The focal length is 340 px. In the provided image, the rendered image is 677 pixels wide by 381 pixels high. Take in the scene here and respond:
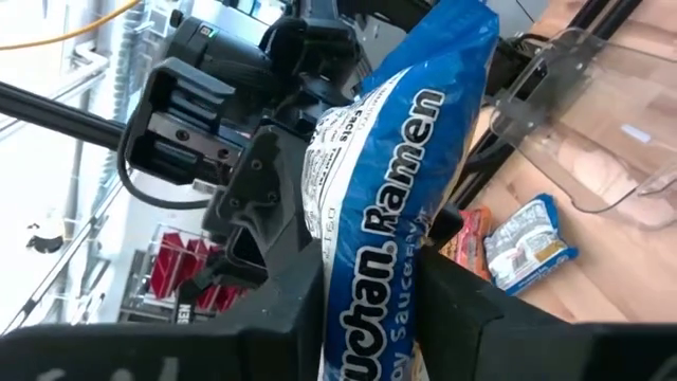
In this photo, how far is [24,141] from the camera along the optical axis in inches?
119.19

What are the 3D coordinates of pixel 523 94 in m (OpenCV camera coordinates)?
(0.312, -0.163, 0.568)

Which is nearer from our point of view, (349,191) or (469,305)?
(469,305)

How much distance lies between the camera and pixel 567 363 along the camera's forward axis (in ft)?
0.141

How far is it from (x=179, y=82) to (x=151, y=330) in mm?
149

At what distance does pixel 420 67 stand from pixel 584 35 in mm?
636

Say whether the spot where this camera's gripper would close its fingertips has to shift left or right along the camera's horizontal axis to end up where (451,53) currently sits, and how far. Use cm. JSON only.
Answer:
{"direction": "right", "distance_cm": 1.9}

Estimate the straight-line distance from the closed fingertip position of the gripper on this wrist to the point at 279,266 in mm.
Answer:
39

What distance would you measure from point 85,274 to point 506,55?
462.7cm

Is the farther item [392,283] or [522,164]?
[522,164]

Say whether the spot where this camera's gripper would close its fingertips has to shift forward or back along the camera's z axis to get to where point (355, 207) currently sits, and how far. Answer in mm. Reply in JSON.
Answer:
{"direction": "back", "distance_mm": 24}

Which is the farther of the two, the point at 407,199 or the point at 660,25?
the point at 660,25

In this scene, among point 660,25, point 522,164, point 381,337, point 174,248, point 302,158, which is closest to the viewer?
point 381,337

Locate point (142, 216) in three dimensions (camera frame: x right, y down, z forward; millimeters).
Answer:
(-2205, 273, 3859)

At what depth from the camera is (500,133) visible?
624 mm

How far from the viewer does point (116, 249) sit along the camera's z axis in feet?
12.816

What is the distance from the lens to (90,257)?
3804 mm

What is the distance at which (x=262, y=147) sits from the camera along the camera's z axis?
15.2 centimetres

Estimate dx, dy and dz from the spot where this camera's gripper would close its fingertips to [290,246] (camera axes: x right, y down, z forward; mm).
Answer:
(-28, 1, 18)

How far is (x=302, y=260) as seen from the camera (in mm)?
86

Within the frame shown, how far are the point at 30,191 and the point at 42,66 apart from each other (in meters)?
1.173

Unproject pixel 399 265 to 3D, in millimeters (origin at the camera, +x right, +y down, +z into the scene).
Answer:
(15, 18, 84)

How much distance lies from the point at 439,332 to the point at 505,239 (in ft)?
1.698

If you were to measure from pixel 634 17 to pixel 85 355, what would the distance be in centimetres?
71.4

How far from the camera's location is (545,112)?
577 mm

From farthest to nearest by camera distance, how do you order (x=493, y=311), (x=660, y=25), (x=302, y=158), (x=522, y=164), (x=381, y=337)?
1. (x=522, y=164)
2. (x=660, y=25)
3. (x=302, y=158)
4. (x=381, y=337)
5. (x=493, y=311)

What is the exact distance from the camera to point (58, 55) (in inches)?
130.10
